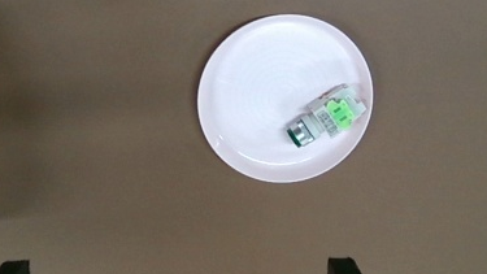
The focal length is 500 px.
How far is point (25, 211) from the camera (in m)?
0.58
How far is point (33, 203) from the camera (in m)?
0.58
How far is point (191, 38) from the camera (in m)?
0.53
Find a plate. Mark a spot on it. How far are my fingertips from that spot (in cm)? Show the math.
Where the fingertips would meet: at (180, 268), depth ≈ 16.4 cm
Plate: at (278, 62), depth ≈ 53.3 cm
Forward = object depth − fingertip depth = 53.3 − 16.4 = 36.9 cm
Right of the fingertips ≈ 8.0 cm
Down from the fingertips ≈ -8.3 cm
Straight-line distance = √(forward² + right² + down²) = √(36.9² + 8.0² + (-8.3)²) = 38.7 cm
